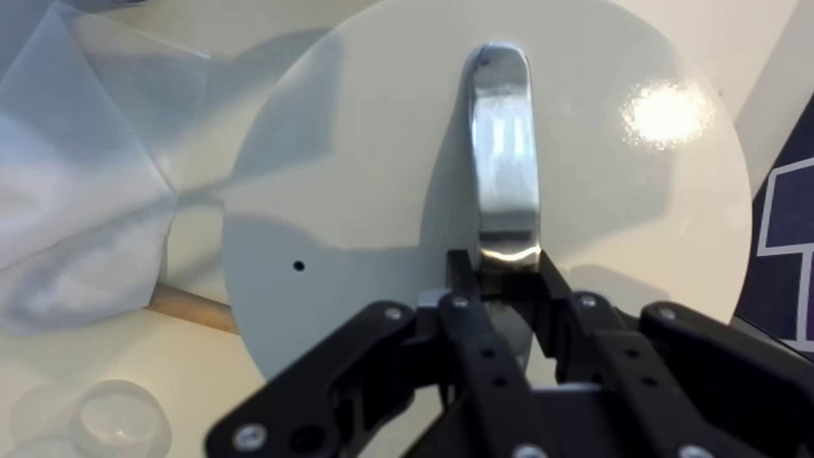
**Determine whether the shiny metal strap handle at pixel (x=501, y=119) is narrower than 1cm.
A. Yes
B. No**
B

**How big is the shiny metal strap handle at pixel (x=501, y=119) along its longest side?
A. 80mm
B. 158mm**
A

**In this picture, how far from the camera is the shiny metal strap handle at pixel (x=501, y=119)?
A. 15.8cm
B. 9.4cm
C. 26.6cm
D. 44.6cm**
A

